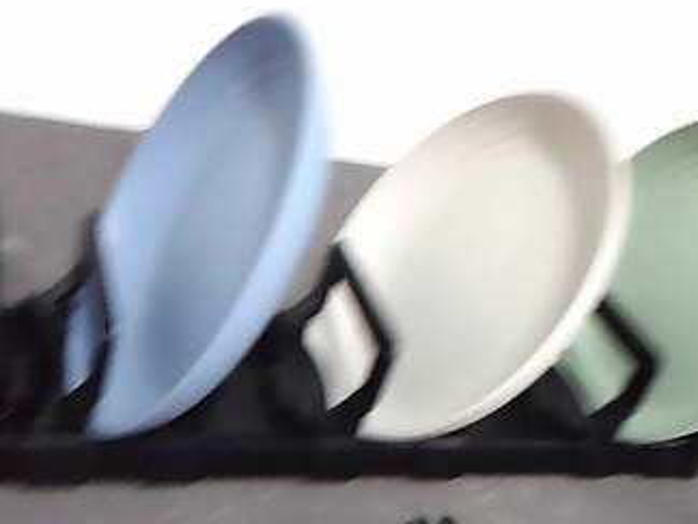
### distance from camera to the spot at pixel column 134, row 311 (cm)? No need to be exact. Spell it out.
Forty-nine centimetres.

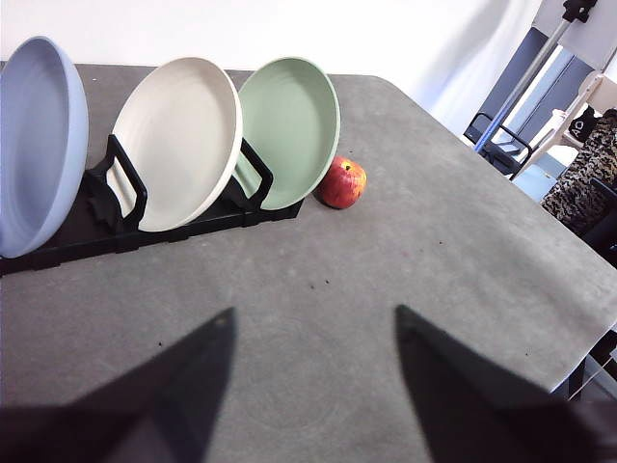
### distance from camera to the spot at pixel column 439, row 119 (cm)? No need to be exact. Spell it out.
One hundred sixty centimetres.

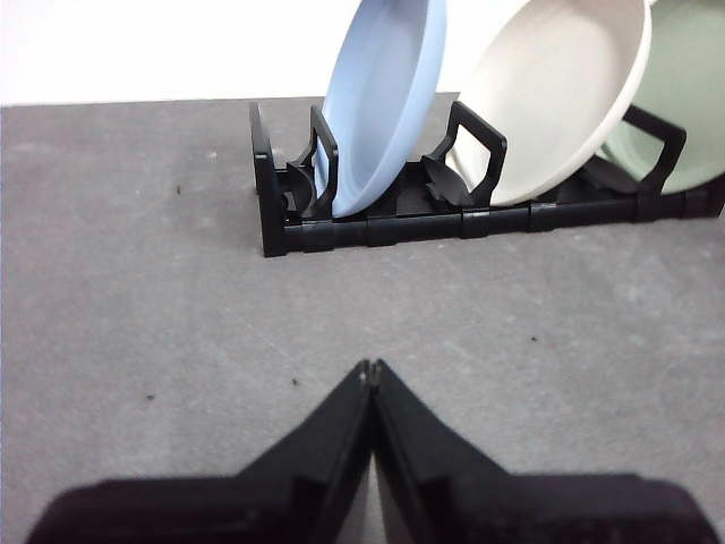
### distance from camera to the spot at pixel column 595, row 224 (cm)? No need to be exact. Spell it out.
Forty-four centimetres.

